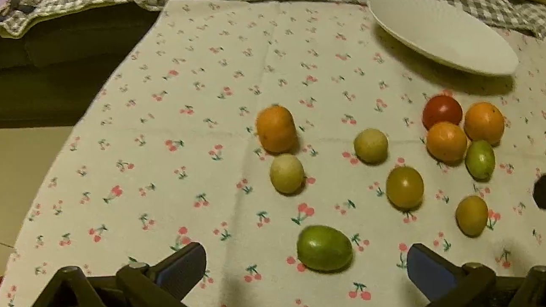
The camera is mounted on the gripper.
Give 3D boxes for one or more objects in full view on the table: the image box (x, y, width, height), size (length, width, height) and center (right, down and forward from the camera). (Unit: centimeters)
- green fruit: [297, 225, 56, 47], [3.4, 2.2, 2.1], [3.1, 5.9, 18.4] cm
- green fruit: [456, 195, 32, 42], [2.3, 2.3, 2.1], [14.0, 4.6, 19.1] cm
- green fruit: [386, 166, 38, 44], [2.5, 2.5, 2.0], [9.3, 2.6, 21.1] cm
- green fruit: [270, 154, 35, 40], [2.3, 2.3, 1.7], [1.0, 1.6, 22.6] cm
- green fruit: [354, 128, 34, 36], [2.6, 2.1, 1.9], [7.7, -0.5, 24.0] cm

